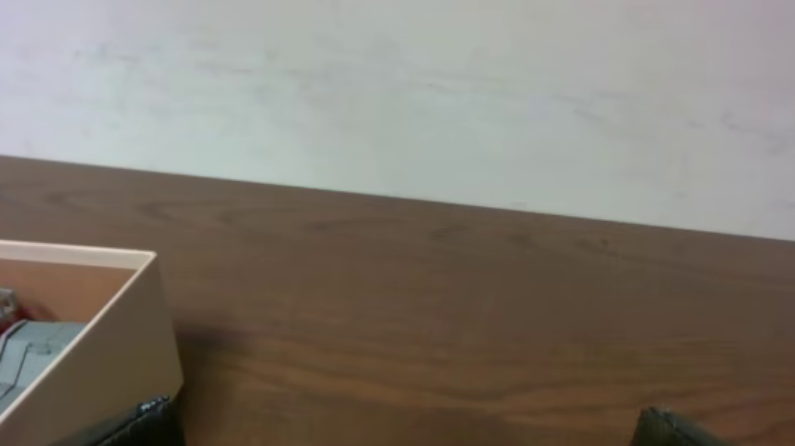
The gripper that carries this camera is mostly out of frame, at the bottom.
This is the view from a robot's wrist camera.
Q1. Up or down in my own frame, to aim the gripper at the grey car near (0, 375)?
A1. down

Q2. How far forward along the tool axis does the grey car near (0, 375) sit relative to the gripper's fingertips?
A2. 109 mm

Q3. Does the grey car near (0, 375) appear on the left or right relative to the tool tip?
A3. left

